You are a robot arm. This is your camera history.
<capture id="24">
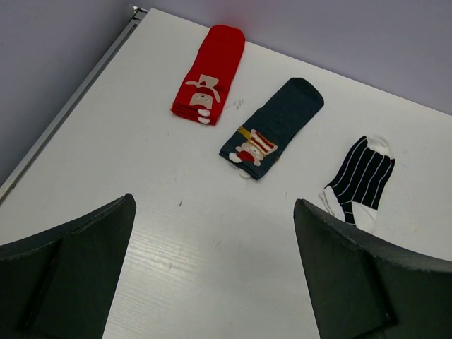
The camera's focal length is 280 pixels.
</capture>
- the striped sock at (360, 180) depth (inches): 18
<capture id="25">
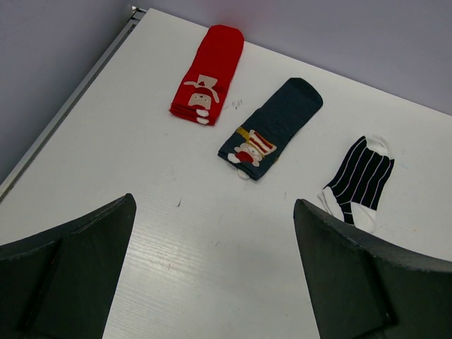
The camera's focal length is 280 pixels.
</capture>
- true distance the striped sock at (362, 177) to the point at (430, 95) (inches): 10
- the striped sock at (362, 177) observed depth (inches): 18
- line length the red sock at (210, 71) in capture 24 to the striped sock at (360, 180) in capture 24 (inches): 13
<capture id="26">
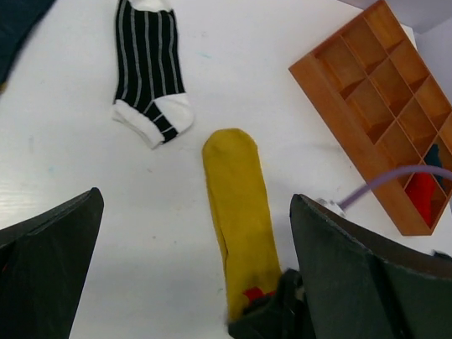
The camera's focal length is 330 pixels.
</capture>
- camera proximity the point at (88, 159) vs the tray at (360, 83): point at (88, 159)
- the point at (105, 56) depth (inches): 15
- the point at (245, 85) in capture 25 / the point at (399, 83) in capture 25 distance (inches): 12
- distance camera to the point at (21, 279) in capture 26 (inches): 3
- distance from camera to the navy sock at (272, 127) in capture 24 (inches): 19
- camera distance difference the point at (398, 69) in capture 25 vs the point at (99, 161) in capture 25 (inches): 5
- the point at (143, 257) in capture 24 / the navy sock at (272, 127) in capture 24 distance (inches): 11
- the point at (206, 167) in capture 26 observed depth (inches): 16
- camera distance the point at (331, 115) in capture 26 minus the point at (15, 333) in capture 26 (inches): 17
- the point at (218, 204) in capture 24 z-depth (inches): 16
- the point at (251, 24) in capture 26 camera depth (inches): 20
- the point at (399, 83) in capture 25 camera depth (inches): 22
